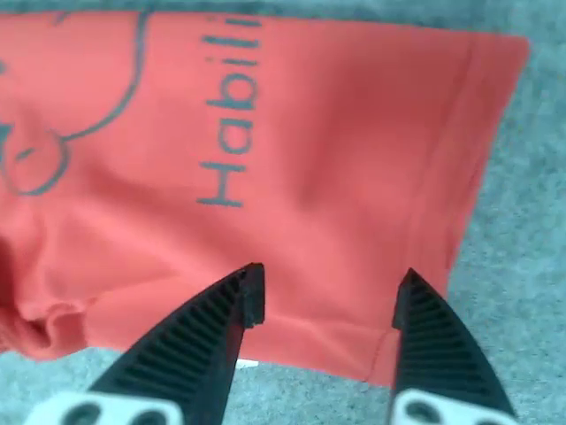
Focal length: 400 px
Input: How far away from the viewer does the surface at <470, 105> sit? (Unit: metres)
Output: Estimated at 0.139 metres.
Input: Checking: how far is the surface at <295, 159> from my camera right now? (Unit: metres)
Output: It's roughly 0.144 metres from the lens.
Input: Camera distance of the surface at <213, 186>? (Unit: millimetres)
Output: Around 148 millimetres.
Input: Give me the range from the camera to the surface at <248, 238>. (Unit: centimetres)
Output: It's roughly 15.2 centimetres from the lens.
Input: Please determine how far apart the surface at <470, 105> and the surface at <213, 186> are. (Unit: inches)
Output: Just about 3.8 inches.
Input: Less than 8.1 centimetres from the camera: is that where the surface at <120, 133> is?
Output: no
